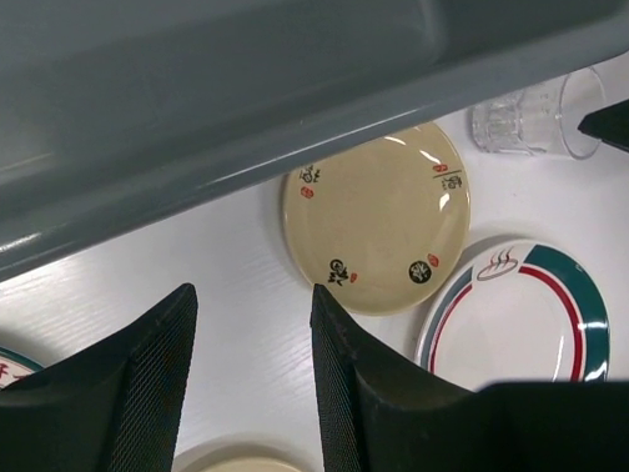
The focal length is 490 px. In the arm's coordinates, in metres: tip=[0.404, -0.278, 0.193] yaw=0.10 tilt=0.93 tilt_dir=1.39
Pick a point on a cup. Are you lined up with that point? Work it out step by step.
Cup: pixel (536, 120)
Spot straight below the gripper: (167, 261)
Offset right in the picture ~ 0.304 m
Offset up in the picture ~ 0.115 m
Picture right, in the arm's axes = (cos(yaw), sin(yaw)) = (cos(0.10), sin(0.10)) = (0.995, 0.100)
Picture up, in the arm's axes = (-sin(yaw), cos(yaw)) = (-0.100, 0.995)
Move = offset right * picture right + offset up * picture up = 0.304 * (0.995, 0.100) + 0.115 * (-0.100, 0.995) = (0.291, 0.145) m
New position = tip + move = (0.404, -0.278) + (0.291, 0.145) = (0.695, -0.133) m
Length of the move = sqrt(0.291**2 + 0.145**2) = 0.325 m
Lined up (within 0.02 m)? 0.325 >= 0.02, so no
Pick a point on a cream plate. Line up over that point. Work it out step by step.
Cream plate: pixel (377, 214)
Spot straight below the gripper: (167, 261)
Offset right in the picture ~ 0.152 m
Offset up in the picture ~ 0.033 m
Picture right, in the arm's axes = (cos(yaw), sin(yaw)) = (cos(0.10), sin(0.10)) = (0.995, 0.100)
Picture up, in the arm's axes = (-sin(yaw), cos(yaw)) = (-0.100, 0.995)
Move = offset right * picture right + offset up * picture up = 0.152 * (0.995, 0.100) + 0.033 * (-0.100, 0.995) = (0.148, 0.048) m
New position = tip + move = (0.404, -0.278) + (0.148, 0.048) = (0.552, -0.230) m
Length of the move = sqrt(0.148**2 + 0.048**2) = 0.156 m
Lined up before moving (within 0.02 m)? 0.156 >= 0.02, so no
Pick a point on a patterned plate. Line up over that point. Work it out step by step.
Patterned plate: pixel (522, 311)
Spot straight below the gripper: (167, 261)
Offset right in the picture ~ 0.295 m
Offset up in the picture ~ -0.047 m
Picture right, in the arm's axes = (cos(yaw), sin(yaw)) = (cos(0.10), sin(0.10)) = (0.995, 0.100)
Picture up, in the arm's axes = (-sin(yaw), cos(yaw)) = (-0.100, 0.995)
Move = offset right * picture right + offset up * picture up = 0.295 * (0.995, 0.100) + (-0.047) * (-0.100, 0.995) = (0.298, -0.017) m
New position = tip + move = (0.404, -0.278) + (0.298, -0.017) = (0.702, -0.295) m
Length of the move = sqrt(0.298**2 + (-0.017)**2) = 0.298 m
Lined up before moving (within 0.02 m)? 0.298 >= 0.02, so no
